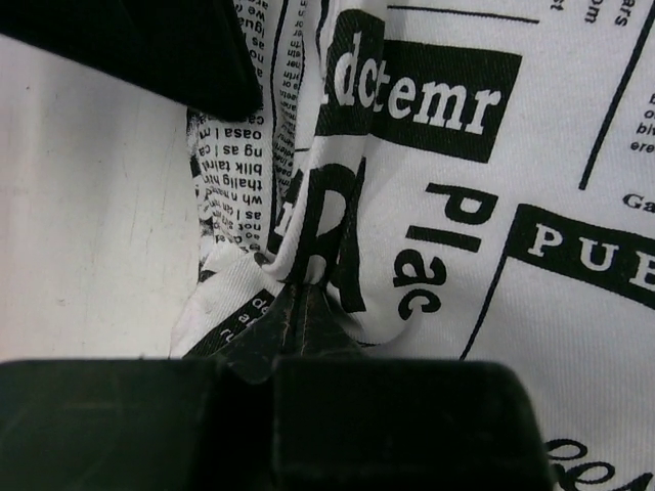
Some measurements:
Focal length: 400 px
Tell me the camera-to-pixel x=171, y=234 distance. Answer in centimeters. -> Somewhere near 18.0 centimetres.
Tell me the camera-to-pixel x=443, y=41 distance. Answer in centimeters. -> Somewhere near 11.4 centimetres.
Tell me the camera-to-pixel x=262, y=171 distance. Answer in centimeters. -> Somewhere near 13.5 centimetres.
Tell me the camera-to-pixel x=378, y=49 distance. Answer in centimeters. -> Somewhere near 11.6 centimetres.
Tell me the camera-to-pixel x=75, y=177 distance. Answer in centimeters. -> Somewhere near 19.9 centimetres.
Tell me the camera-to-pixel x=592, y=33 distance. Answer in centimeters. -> Somewhere near 10.2 centimetres.
